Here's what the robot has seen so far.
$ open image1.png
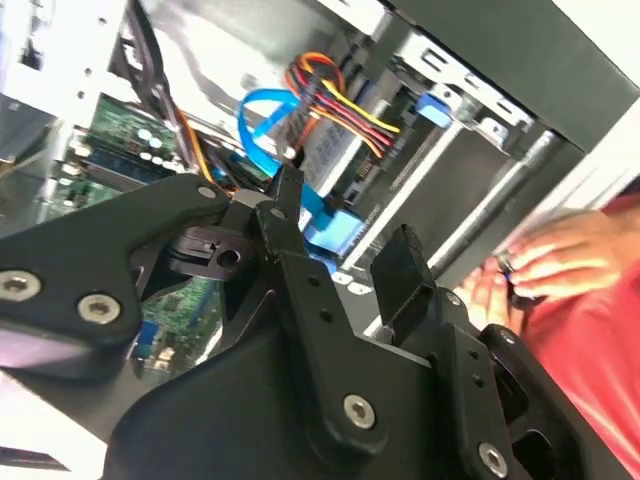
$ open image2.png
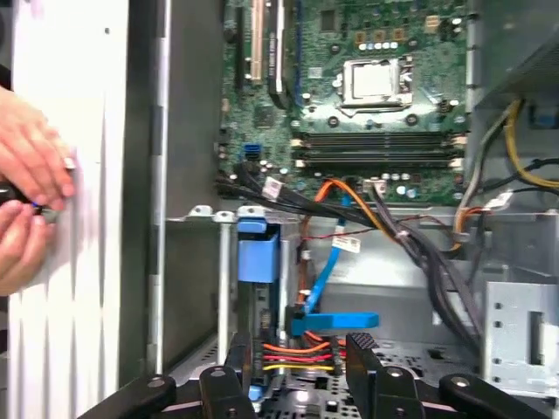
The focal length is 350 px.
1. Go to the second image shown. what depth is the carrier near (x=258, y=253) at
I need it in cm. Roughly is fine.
22 centimeters.
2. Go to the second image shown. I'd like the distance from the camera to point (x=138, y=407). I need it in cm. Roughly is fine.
9 centimeters.
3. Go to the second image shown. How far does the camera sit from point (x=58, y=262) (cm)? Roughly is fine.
44 centimeters.
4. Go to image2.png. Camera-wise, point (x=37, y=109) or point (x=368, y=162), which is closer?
Point (x=368, y=162).
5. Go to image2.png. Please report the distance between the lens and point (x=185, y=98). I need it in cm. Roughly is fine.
26 centimeters.
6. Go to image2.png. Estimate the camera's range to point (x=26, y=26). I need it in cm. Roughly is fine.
45 centimeters.
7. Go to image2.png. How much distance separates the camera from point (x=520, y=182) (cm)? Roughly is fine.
32 centimeters.
